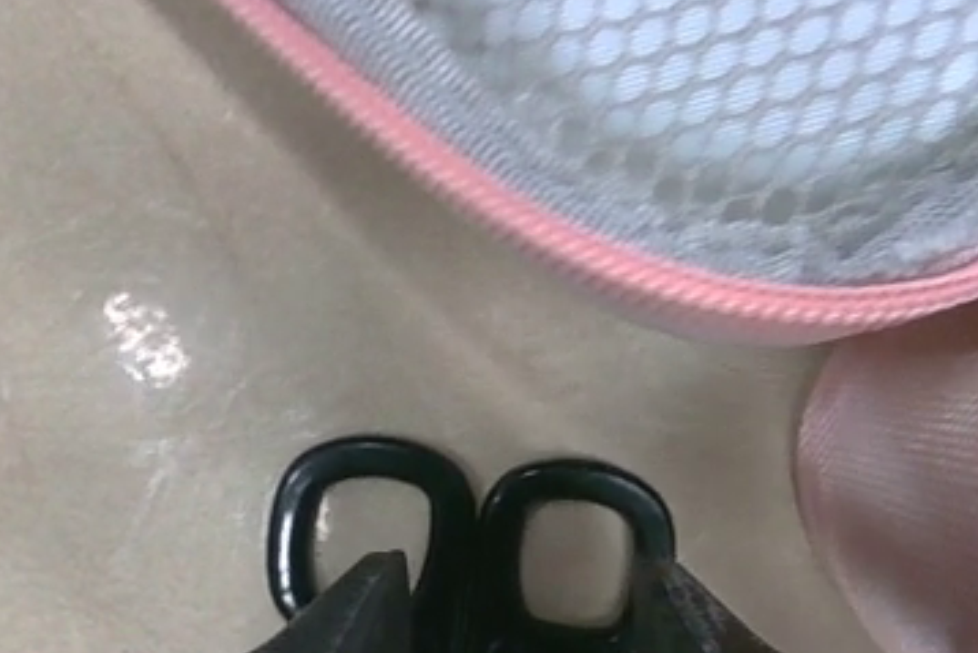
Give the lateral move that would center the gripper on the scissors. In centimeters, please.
0.6 centimetres to the left
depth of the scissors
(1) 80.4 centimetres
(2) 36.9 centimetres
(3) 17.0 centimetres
(3) 17.0 centimetres
